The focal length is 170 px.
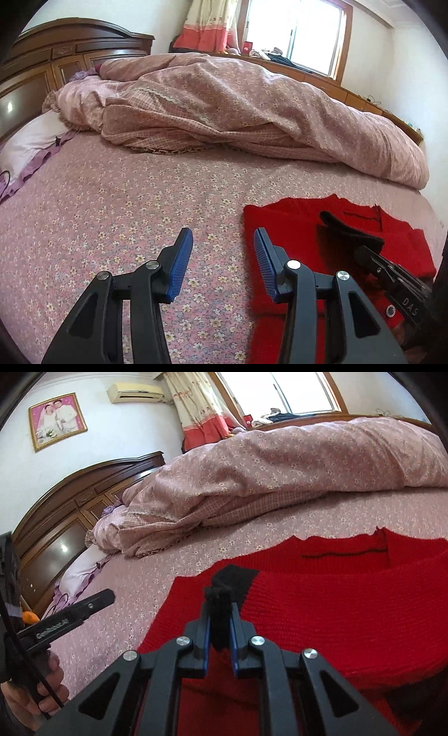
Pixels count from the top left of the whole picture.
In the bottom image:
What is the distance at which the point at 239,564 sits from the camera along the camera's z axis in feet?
0.793

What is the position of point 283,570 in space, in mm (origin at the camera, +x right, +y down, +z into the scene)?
(81, 9, 197)

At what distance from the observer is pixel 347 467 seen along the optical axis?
0.713ft

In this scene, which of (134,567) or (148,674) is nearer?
(148,674)

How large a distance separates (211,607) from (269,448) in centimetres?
30.3

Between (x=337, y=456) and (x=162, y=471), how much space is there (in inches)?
17.40

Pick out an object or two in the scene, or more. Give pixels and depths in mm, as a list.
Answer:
- red knitted sweater [321, 610]: 121 mm

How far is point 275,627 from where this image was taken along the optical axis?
12.0 centimetres

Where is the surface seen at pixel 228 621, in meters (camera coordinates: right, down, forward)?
(0.007, 0.036, 0.101)

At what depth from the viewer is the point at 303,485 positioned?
10.19 inches

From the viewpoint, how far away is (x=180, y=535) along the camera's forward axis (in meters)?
0.442

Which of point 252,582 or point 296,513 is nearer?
point 252,582

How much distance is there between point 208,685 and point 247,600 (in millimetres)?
85

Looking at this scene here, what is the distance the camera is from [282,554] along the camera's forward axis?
216 mm

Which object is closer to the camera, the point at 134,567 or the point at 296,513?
the point at 296,513

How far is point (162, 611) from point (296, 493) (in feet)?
1.016

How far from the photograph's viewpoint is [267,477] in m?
0.275

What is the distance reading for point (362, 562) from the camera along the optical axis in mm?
149
